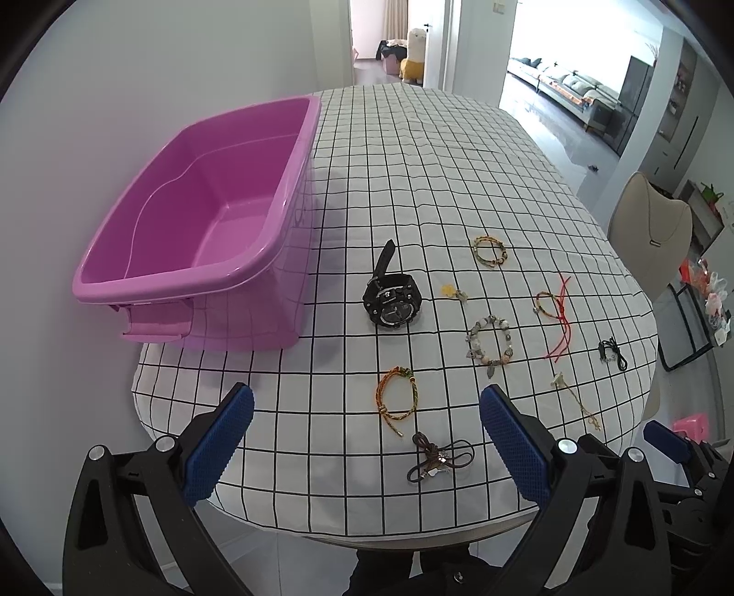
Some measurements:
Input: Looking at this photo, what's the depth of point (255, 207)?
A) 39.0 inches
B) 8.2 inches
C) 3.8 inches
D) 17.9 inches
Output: D
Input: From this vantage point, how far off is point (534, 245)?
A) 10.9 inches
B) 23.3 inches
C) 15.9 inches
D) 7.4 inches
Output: C
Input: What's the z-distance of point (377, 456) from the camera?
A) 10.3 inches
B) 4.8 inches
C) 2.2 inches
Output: A
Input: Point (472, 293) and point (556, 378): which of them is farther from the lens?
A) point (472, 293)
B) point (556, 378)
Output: A
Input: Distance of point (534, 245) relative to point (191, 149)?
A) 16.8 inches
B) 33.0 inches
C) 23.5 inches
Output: C
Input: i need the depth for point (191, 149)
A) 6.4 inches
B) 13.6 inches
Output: B
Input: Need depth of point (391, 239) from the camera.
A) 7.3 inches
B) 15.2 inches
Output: B
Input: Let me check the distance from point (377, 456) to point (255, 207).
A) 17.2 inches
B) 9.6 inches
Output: A
